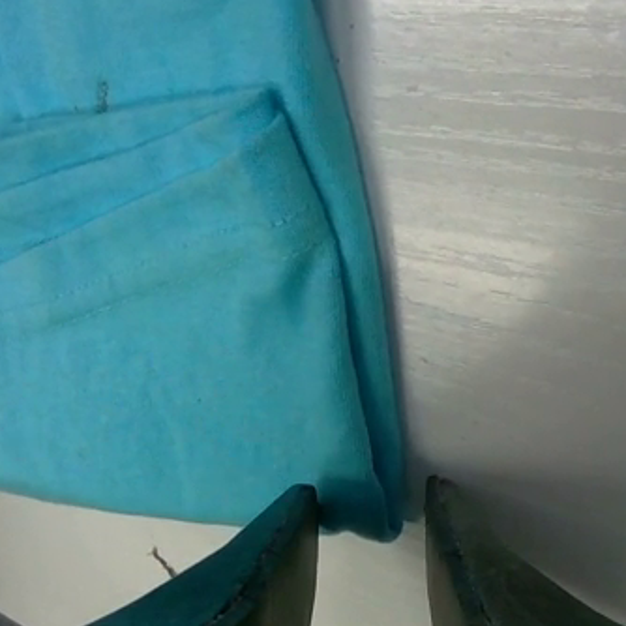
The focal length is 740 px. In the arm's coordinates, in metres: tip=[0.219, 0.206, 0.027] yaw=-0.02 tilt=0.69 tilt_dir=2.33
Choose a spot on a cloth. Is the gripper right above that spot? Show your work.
Cloth: pixel (87, 255)
Spot straight below the gripper: (374, 495)
Gap right in the image ~ -0.066 m
Gap up in the image ~ 0.045 m
Image right, in the arm's axes = (cos(yaw), sin(yaw)) = (cos(-0.02), sin(-0.02)) = (1.000, -0.020)
Image up, in the arm's axes = (-sin(yaw), cos(yaw)) = (0.020, 1.000)
Move = gap right * image right + gap up * image up = -0.066 * (1.000, -0.020) + 0.045 * (0.020, 1.000) = (-0.065, 0.046) m
Target = tip + move = (0.219, 0.206) + (-0.065, 0.046) = (0.154, 0.252) m
Distance to move = sqrt((-0.065)**2 + 0.046**2) = 0.080 m
Lined up (within 0.02 m)? 0.080 >= 0.02, so no
